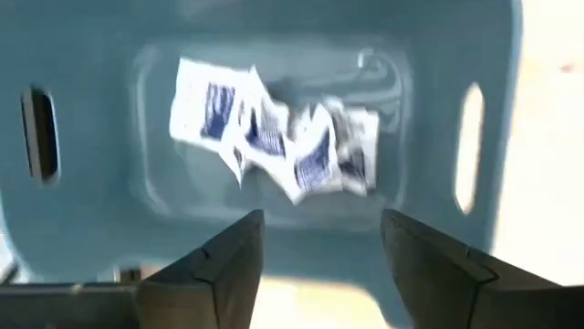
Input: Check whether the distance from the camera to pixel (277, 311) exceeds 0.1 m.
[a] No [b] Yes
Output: [b]
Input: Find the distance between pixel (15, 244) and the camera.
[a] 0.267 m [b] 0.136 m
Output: [b]
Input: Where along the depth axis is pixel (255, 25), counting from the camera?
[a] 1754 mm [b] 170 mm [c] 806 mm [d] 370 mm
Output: [b]
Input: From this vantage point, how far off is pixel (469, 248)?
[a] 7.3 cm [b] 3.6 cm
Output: [a]
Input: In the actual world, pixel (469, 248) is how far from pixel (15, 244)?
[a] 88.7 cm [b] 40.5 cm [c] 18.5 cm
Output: [c]
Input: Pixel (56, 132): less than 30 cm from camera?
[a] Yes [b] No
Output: [a]
